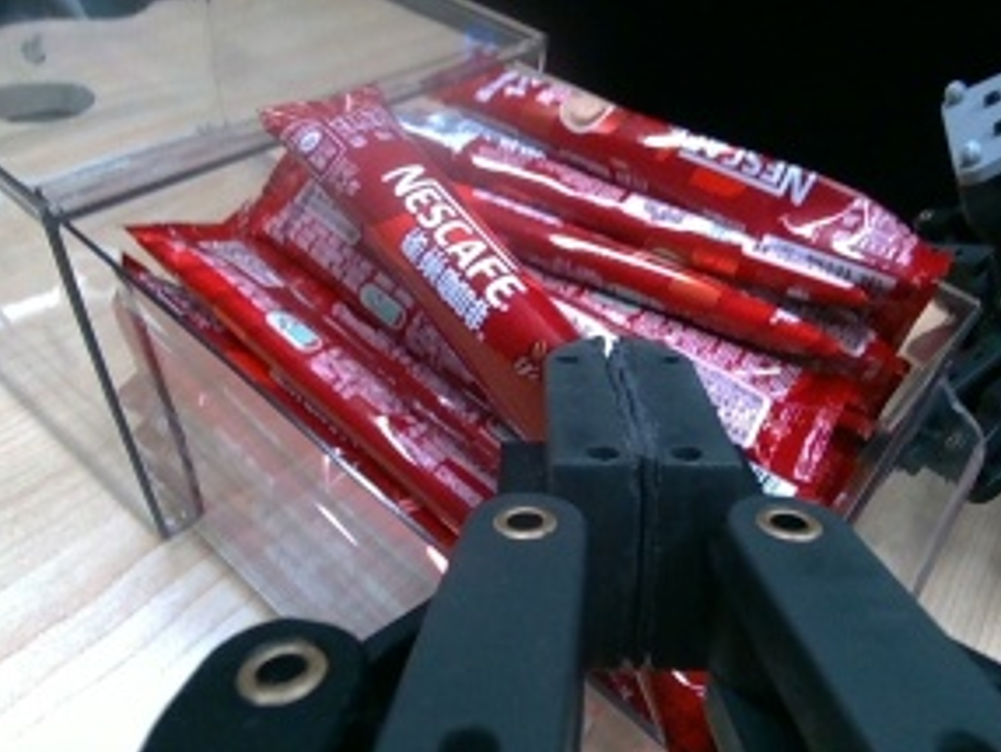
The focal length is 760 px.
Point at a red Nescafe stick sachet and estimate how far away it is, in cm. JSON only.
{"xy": [502, 323], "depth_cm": 12.2}
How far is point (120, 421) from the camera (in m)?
0.18
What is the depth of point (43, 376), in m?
0.20
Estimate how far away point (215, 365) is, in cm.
15.2
